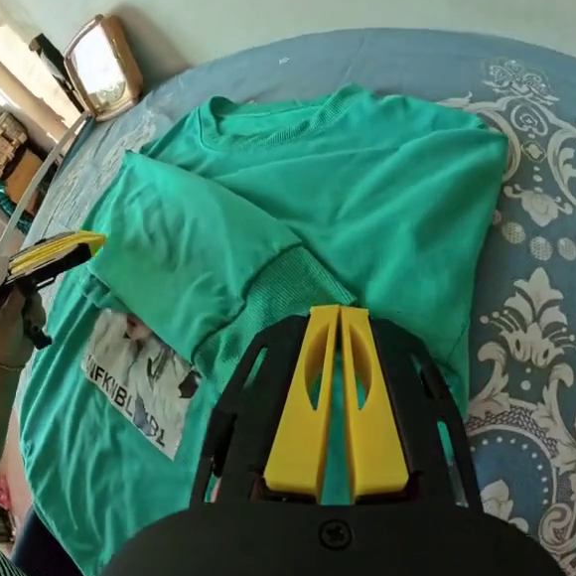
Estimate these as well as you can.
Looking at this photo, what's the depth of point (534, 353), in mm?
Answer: Roughly 145 mm from the viewpoint.
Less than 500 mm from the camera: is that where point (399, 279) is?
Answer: Yes
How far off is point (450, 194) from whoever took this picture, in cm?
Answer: The camera is 20 cm from point (450, 194).
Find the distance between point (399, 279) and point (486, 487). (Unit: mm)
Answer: ~163 mm
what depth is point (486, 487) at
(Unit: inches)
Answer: It's 5 in away.
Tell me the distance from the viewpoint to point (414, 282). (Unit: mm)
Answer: The depth is 186 mm.
